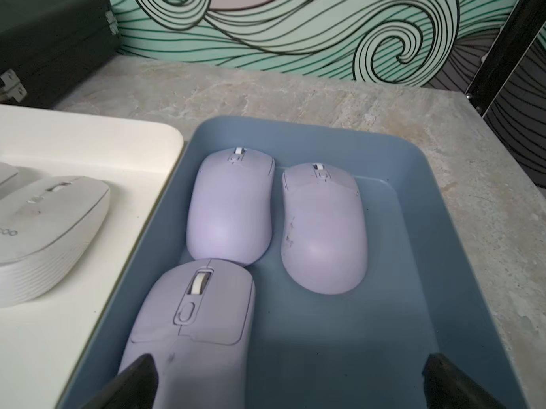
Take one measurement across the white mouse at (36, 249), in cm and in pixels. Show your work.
True size ≈ 5.8 cm
Edges: (3, 199), (58, 283)
Size in the image = sqrt((58 - 3)^2 + (283 - 199)^2) = 100 px
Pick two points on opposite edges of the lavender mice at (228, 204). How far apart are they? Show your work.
True size ≈ 5.5 cm
Edges: (191, 199), (270, 210)
Size in the image = sqrt((270 - 191)^2 + (210 - 199)^2) = 80 px
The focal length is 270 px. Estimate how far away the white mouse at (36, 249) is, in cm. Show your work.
Depth = focal length * true size / size in the image = 270 * 5.8 / 100 = 15.7 cm
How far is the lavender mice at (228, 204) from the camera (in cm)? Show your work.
Depth = focal length * true size / size in the image = 270 * 5.5 / 80 = 18.6 cm
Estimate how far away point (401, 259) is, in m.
0.206
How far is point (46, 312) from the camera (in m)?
0.153
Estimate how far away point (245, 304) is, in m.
0.136
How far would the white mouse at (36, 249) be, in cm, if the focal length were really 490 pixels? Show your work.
Depth = focal length * true size / size in the image = 490 * 5.8 / 100 = 28.4 cm
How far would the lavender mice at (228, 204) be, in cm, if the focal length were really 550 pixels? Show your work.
Depth = focal length * true size / size in the image = 550 * 5.5 / 80 = 37.8 cm
